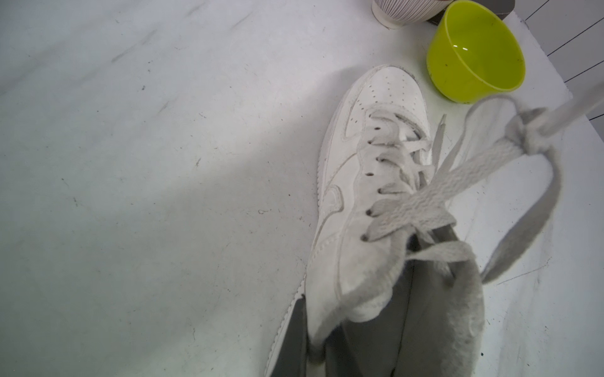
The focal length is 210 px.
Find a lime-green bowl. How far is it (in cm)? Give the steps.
Position in the image: (475, 59)
Endpoints: (427, 63), (513, 36)
Apparent size = √((513 − 427)² + (63 − 36)²) = 90 px
True size ≈ 10.8 cm
Depth = focal length × true size ÷ apparent size = 210 × 10.8 ÷ 90 = 25.2 cm
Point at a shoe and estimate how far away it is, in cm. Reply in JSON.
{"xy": [380, 187], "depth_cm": 9.7}
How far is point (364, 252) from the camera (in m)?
0.071
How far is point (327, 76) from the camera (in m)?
0.217
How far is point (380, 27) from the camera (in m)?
0.258
